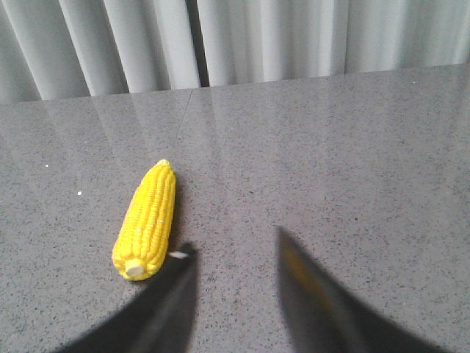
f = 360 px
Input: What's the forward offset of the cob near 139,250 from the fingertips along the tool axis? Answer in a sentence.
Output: Along where the gripper points, the separation between its tips and the cob near 139,250 is 18.5 cm.
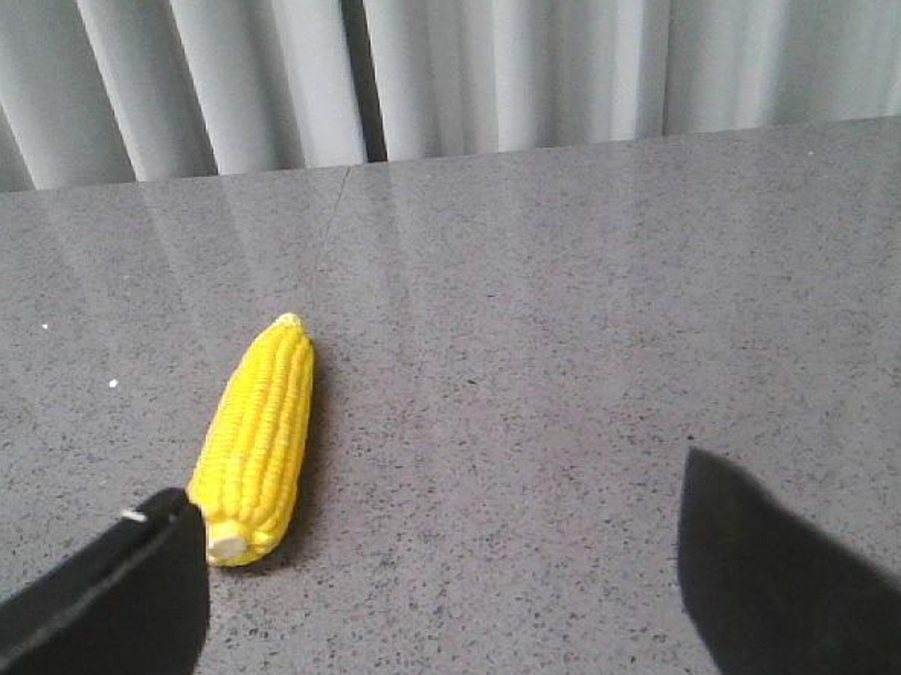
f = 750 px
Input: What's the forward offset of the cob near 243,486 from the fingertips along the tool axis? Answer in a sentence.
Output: Along where the gripper points, the separation between its tips and the cob near 243,486 is 19.0 cm.
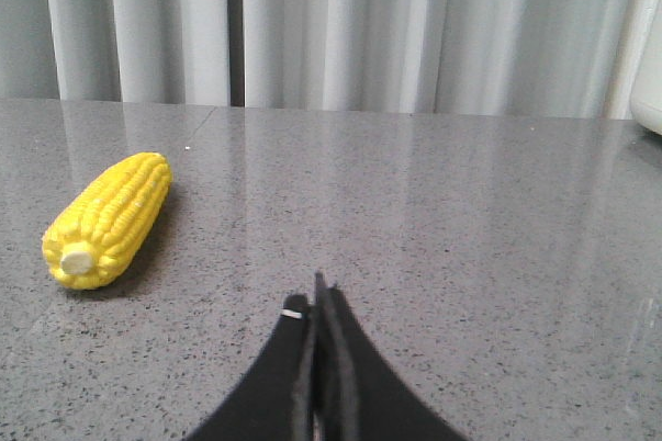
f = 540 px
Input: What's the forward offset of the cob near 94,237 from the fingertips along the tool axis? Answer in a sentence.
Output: Along where the gripper points, the separation between its tips and the cob near 94,237 is 16.5 cm.
